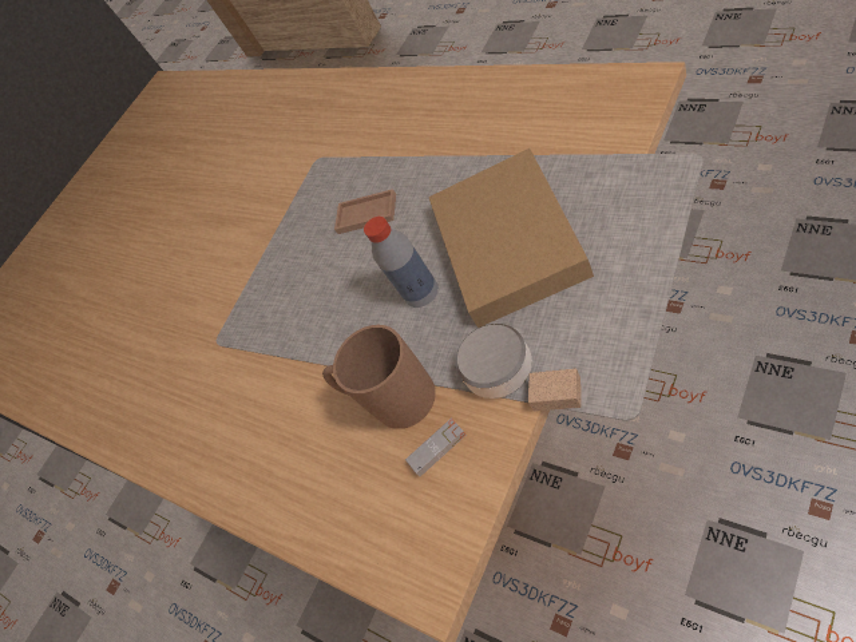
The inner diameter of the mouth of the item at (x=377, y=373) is 80 millimetres.
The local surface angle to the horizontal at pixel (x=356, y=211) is 1°.
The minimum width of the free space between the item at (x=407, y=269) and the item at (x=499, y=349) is 105 millimetres.
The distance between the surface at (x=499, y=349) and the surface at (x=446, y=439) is 118 millimetres.
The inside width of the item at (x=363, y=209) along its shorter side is 46 millimetres.
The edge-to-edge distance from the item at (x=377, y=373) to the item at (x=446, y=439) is 31 millimetres.
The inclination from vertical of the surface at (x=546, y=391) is 90°.
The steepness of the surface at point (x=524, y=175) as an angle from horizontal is 0°.
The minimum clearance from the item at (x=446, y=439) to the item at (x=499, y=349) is 39 millimetres.
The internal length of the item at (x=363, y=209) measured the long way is 86 millimetres.
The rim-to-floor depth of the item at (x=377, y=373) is 100 millimetres.
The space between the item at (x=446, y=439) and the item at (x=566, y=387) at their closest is 81 millimetres.
